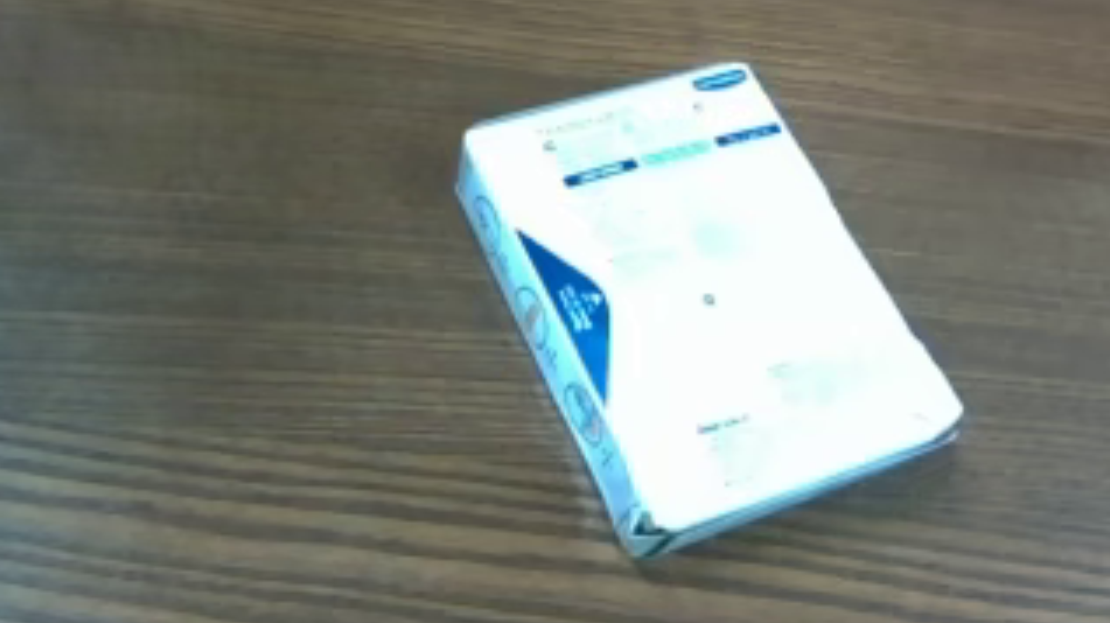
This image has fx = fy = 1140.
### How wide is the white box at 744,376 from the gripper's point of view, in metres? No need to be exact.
around 0.08 metres

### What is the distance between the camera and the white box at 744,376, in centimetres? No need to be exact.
around 25 centimetres

